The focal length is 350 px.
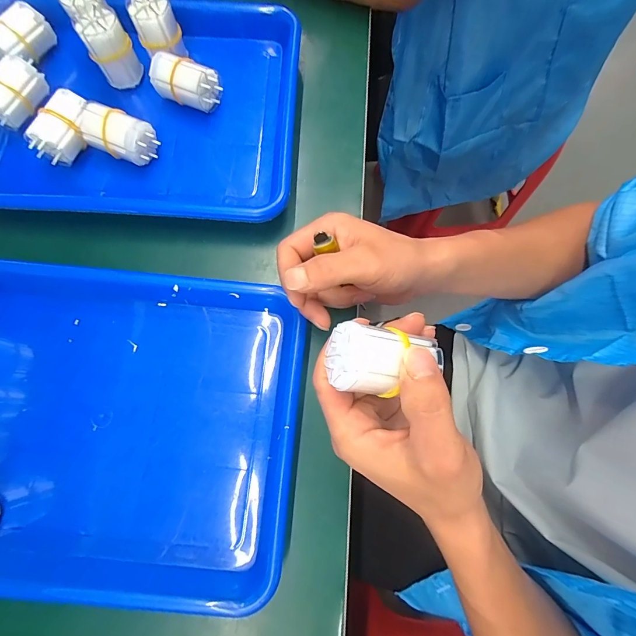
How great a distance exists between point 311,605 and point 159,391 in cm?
21.3

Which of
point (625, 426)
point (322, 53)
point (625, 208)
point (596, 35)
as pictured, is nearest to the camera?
point (625, 426)

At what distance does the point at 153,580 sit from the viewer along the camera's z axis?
0.854ft

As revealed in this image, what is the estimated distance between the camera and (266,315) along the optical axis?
0.317 m

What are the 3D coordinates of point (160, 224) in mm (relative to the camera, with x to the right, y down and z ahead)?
(-156, -92, 345)

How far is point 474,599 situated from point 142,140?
447 millimetres

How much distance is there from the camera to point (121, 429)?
29.7 cm

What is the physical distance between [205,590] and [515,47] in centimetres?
72.4

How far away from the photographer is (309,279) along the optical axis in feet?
0.796

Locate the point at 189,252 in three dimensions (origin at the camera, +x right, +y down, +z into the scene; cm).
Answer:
(-12.9, -6.6, 34.9)

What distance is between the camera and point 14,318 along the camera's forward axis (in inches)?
12.74

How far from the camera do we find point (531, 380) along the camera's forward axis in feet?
1.246

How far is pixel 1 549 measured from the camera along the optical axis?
0.270 meters

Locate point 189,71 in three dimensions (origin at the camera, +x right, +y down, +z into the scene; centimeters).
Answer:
(-12.1, -23.3, 32.8)

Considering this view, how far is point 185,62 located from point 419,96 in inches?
16.20

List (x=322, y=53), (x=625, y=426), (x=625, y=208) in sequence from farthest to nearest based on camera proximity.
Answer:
(x=322, y=53)
(x=625, y=208)
(x=625, y=426)

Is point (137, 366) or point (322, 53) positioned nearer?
point (137, 366)

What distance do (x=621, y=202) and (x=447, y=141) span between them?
37.7cm

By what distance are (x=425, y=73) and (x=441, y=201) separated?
0.311m

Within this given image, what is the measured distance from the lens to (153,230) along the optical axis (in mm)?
344

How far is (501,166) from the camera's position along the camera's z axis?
709mm

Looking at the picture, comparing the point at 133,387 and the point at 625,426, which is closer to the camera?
the point at 625,426

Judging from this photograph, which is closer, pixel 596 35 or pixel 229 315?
pixel 229 315
